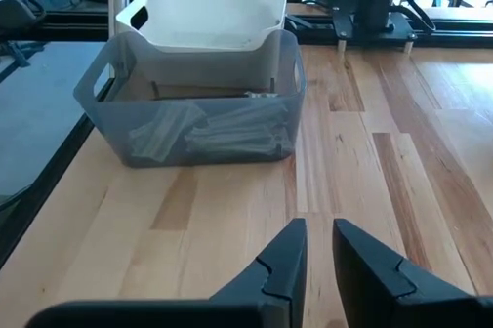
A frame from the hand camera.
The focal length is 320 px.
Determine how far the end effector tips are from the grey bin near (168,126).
219mm
